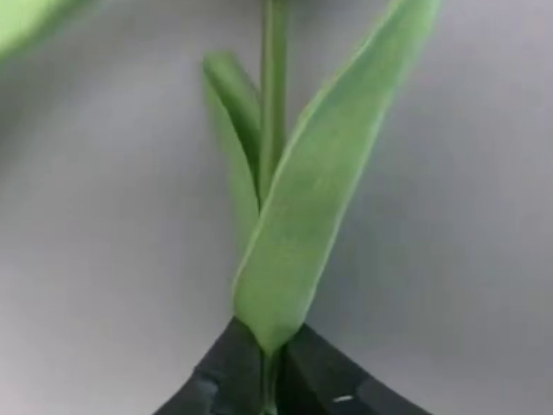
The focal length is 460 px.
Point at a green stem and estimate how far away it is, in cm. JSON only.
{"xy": [275, 144], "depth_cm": 8.7}
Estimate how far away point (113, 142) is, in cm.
9.0
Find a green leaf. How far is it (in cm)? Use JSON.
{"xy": [231, 90], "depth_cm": 8.5}
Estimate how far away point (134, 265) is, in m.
0.103
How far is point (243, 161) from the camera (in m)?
0.089
